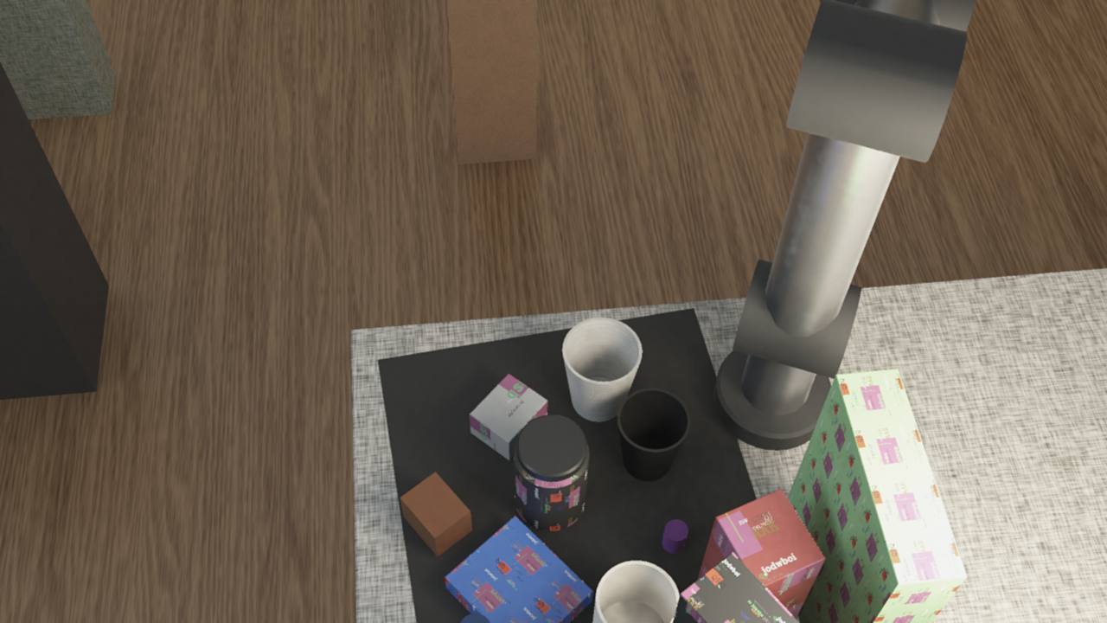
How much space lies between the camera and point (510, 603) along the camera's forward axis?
1.217 metres

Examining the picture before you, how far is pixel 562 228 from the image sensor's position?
102.12 inches

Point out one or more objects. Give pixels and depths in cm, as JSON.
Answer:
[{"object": "cup", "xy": [600, 362], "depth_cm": 137.9}, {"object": "box", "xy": [873, 510], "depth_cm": 98.1}]

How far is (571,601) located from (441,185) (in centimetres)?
156.6

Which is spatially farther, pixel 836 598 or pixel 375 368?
pixel 375 368

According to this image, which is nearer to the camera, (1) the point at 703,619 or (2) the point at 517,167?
(1) the point at 703,619

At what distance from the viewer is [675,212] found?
2.624 meters

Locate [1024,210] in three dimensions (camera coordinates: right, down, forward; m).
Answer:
(1.020, -0.218, 2.643)

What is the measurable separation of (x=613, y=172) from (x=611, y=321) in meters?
1.399

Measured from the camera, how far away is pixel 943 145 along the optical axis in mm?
2747

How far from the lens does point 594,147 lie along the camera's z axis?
272.7 centimetres

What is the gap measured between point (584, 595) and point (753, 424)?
10.64 inches

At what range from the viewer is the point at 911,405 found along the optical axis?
1.389 m

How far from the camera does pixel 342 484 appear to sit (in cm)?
224.6

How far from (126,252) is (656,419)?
1.592 meters

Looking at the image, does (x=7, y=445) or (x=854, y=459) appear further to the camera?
(x=7, y=445)

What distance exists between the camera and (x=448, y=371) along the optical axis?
4.607ft

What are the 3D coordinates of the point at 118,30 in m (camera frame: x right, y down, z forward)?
(-1.040, -0.670, 2.914)
